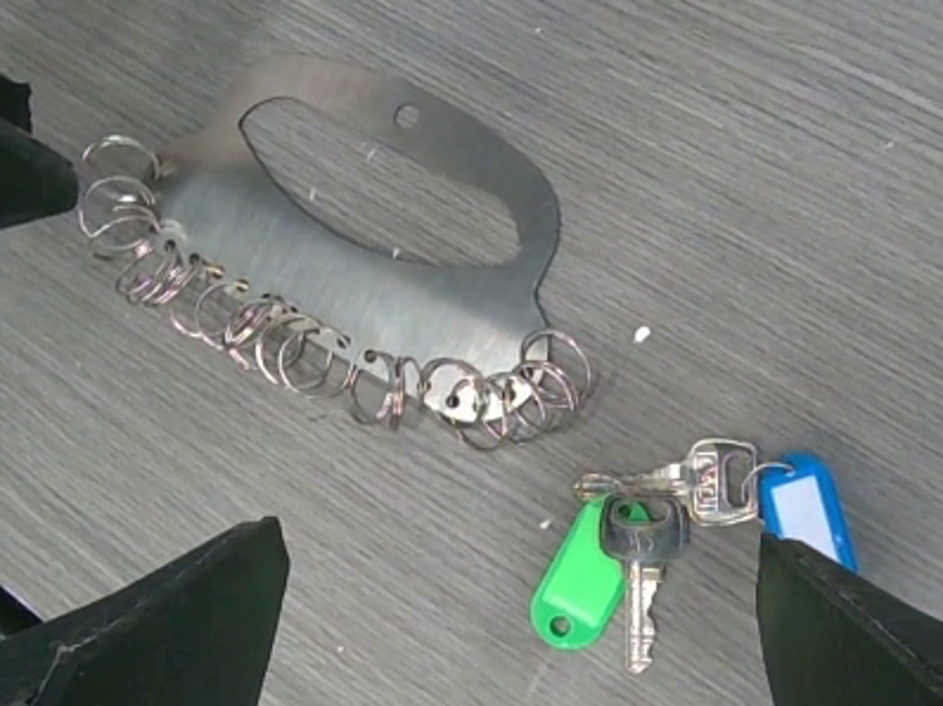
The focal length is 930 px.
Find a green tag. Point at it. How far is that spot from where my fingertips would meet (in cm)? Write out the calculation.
Where the fingertips would meet: at (514, 556), depth ≈ 14.9 cm
Green tag: at (579, 598), depth ≈ 26.6 cm
Ahead = object depth - fingertip depth = 26.6 - 14.9 = 11.7 cm
Right of the fingertips ≈ 1.6 cm
Down from the fingertips ≈ 2.6 cm
Distance = sqrt(ahead^2 + right^2 + down^2) = sqrt(11.7^2 + 1.6^2 + 2.6^2) = 12.1 cm
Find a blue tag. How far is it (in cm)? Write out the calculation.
Position in the image: (799, 493)
Edge pixels: (763, 526), (842, 507)
Size in the image = sqrt((842 - 763)^2 + (526 - 507)^2) = 81 px
Real size ≈ 2.1 cm
Distance = focal length * real size / size in the image = 930 * 2.1 / 81 = 24.1 cm
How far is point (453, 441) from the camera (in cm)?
27.9
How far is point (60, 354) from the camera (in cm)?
31.4
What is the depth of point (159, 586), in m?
0.115
